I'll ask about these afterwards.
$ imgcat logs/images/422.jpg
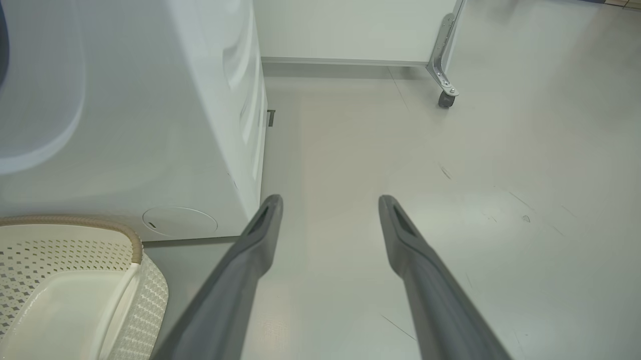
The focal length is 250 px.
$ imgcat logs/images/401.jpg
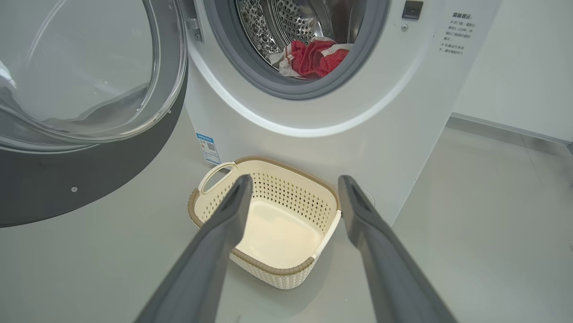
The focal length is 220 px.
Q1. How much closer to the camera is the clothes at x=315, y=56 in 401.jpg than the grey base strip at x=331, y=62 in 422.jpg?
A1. 35.9 cm.

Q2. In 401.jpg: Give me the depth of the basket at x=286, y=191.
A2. 53.7 cm.

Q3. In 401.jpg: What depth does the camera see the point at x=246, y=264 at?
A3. 37.9 cm.

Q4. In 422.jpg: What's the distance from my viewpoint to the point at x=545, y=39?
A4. 127.8 cm.

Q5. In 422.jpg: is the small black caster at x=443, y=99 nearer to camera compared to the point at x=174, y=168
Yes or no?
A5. No.

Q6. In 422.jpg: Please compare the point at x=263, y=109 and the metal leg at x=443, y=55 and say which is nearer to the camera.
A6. The point at x=263, y=109.

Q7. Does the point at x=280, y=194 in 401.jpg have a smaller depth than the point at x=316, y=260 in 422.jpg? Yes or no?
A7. No.

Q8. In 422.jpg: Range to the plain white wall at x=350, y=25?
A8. 71.7 cm.

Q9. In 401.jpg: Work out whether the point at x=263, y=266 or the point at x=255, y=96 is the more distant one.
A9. The point at x=255, y=96.

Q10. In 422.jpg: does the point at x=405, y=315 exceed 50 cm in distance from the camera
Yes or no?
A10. No.

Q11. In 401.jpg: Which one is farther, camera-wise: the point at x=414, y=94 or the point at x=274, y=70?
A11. The point at x=274, y=70.

